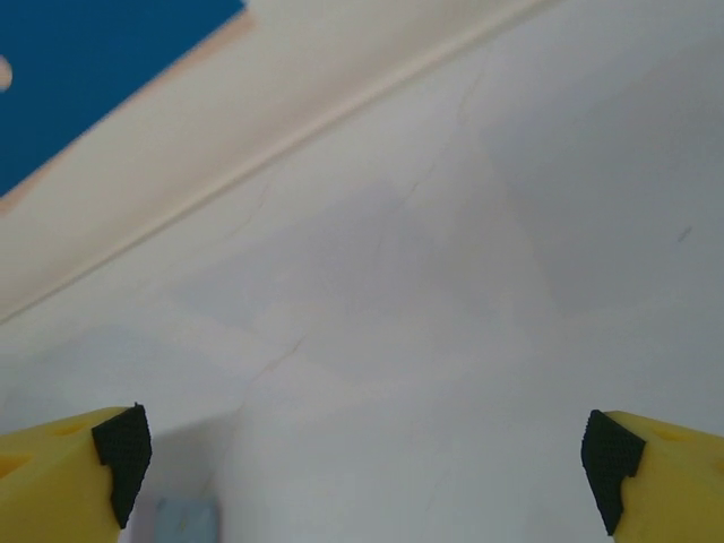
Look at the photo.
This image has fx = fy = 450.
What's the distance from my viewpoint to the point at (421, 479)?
approximately 25.9 cm
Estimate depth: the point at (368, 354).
approximately 31.6 cm
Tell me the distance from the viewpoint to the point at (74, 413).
approximately 47.2 cm
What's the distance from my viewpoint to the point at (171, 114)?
approximately 45.9 cm
